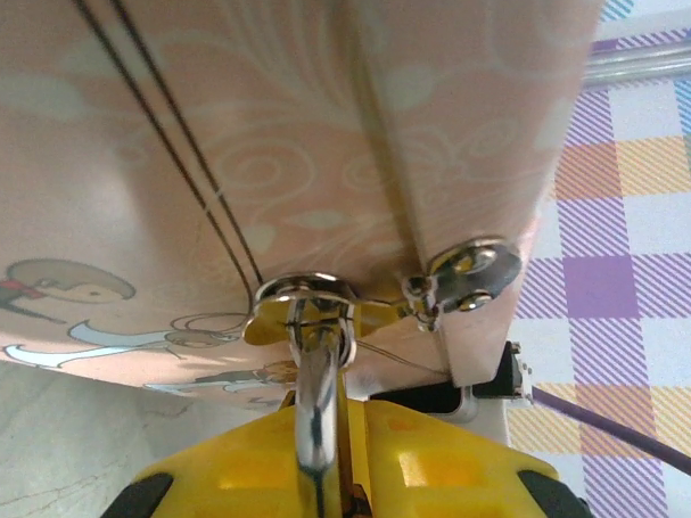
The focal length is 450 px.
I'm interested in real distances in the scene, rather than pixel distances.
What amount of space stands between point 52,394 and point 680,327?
2.300 ft

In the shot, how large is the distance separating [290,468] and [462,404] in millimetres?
128

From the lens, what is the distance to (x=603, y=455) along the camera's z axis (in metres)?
0.565

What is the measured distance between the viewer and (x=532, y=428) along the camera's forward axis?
599mm

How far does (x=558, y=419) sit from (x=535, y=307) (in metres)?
0.150

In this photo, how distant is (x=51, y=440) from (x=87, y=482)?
0.067ft

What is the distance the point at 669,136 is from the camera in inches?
25.68

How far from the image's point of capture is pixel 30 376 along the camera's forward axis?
116 millimetres

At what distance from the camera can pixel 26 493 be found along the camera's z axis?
0.376 feet

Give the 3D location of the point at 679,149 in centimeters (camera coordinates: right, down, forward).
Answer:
(48.1, -15.8, 64.4)

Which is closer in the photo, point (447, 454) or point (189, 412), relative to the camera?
point (447, 454)

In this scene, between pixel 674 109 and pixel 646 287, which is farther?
pixel 674 109

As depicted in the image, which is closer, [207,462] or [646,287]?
[207,462]

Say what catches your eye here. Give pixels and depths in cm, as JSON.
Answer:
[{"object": "padlock", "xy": [313, 379], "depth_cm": 6.0}]

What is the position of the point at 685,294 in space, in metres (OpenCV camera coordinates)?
(0.453, 0.047, 0.597)

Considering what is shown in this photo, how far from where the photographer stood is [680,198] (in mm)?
628

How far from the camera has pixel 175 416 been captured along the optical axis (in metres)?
0.175

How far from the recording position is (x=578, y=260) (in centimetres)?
64.1
